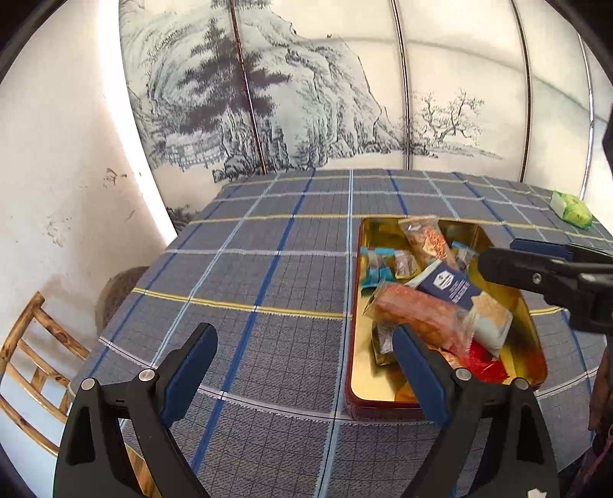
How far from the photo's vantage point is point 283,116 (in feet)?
2.084

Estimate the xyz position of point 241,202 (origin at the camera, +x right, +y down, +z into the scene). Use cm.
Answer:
(-15.0, -13.8, 53.0)

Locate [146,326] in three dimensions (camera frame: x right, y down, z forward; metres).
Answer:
(-0.214, 0.088, 0.258)

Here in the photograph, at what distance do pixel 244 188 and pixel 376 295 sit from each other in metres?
0.519

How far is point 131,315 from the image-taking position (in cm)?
27.7

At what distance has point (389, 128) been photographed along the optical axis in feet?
2.057

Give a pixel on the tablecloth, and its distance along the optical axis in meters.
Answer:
[268,268], 0.322 meters

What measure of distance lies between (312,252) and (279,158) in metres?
0.521

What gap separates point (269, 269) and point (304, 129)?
546mm

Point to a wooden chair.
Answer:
(46, 366)

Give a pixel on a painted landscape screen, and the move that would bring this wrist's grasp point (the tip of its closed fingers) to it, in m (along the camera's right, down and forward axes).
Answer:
[307,96], offset (0.006, -0.532, 0.458)

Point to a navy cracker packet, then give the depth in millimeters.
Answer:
[448,285], 207 millimeters

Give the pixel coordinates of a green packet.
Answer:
(571, 209)

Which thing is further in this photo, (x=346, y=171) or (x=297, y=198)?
(x=346, y=171)

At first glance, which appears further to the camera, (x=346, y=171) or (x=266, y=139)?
(x=266, y=139)

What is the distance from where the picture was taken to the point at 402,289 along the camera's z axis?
0.199m

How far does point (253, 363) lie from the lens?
21.1cm

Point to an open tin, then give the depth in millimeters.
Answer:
(377,238), 313 millimeters

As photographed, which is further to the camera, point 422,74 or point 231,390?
point 422,74

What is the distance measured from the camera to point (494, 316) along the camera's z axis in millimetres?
170

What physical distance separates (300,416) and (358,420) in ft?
0.157

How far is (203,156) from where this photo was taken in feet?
2.399

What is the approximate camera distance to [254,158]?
73.3 centimetres
